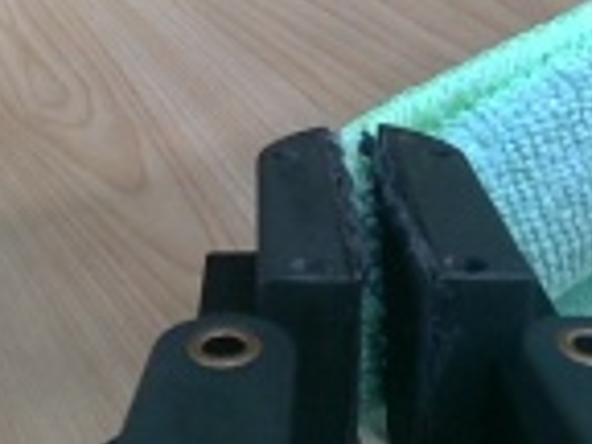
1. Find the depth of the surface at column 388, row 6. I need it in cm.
28.3 centimeters
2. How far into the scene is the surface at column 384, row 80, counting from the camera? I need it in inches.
10.2 inches
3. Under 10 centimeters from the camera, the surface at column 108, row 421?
no
